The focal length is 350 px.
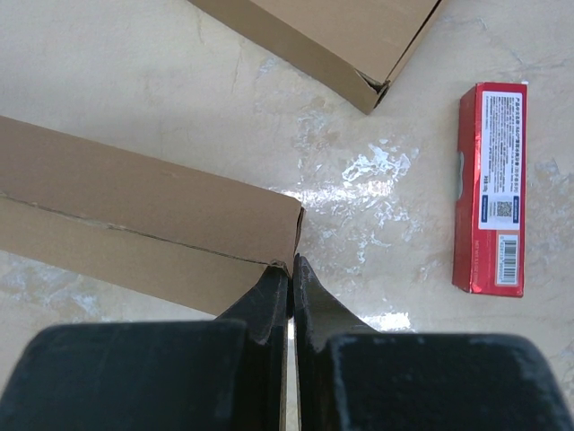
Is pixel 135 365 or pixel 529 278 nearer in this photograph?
pixel 135 365

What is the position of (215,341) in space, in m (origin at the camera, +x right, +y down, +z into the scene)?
(-0.007, 0.011, 0.033)

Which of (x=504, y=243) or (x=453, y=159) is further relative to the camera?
(x=453, y=159)

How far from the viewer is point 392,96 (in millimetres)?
349

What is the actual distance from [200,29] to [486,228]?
1.091ft

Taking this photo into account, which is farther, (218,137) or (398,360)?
(218,137)

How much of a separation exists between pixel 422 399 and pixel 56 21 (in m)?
0.464

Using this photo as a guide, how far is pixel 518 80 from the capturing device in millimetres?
348

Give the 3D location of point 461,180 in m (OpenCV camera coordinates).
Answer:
(0.159, -0.039, 0.333)

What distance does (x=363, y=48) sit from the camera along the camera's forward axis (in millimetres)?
286

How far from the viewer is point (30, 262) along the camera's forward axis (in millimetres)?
350

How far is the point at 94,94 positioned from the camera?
1.155ft

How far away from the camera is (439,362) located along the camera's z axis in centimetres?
3.2

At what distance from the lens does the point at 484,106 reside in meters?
0.304

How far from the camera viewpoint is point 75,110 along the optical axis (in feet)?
1.155

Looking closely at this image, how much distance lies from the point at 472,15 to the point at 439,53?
51 mm

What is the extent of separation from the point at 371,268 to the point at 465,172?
12.5 cm
